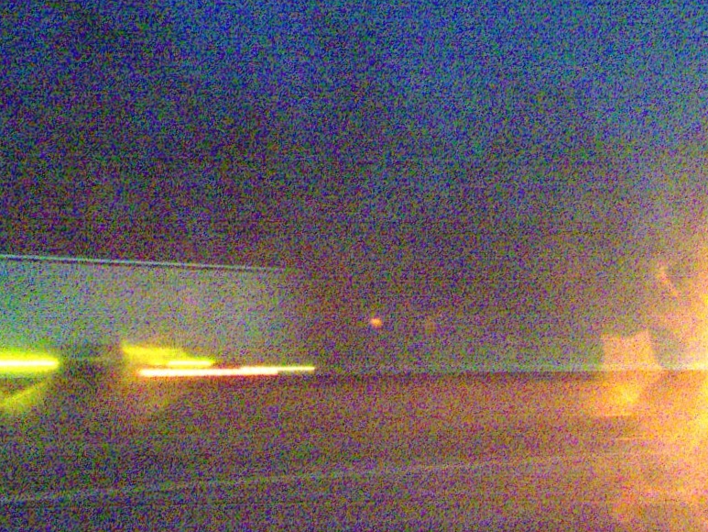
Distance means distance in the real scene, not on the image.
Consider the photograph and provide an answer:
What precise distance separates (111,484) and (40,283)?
21.4 meters

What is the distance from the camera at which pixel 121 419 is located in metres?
9.31

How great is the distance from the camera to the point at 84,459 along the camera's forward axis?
8.96 m

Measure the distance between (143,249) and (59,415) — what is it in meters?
20.8

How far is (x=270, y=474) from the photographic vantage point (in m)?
8.74

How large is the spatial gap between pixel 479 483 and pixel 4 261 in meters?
23.3

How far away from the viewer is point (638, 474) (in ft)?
27.7

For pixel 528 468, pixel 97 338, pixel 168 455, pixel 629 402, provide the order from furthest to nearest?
1. pixel 97 338
2. pixel 629 402
3. pixel 168 455
4. pixel 528 468

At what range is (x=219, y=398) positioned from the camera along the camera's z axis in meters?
9.67

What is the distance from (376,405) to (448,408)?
0.87m

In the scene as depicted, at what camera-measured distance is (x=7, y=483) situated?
28.1 feet

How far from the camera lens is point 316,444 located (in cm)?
962

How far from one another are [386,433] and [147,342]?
20454 mm

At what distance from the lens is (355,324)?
168 feet

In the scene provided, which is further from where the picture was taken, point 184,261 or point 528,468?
point 184,261

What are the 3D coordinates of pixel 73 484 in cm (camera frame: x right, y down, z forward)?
(-234, 182, 841)

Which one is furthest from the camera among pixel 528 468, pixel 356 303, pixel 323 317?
pixel 356 303

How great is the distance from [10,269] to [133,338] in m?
3.70

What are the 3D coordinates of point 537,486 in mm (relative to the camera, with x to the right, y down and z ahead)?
(1590, 1861, 7729)

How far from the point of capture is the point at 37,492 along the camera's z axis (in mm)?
8090

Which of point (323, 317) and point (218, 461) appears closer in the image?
point (218, 461)

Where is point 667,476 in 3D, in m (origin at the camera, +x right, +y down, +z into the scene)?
(2.93, 1.91, 8.07)

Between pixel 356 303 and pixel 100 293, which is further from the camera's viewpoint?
pixel 356 303
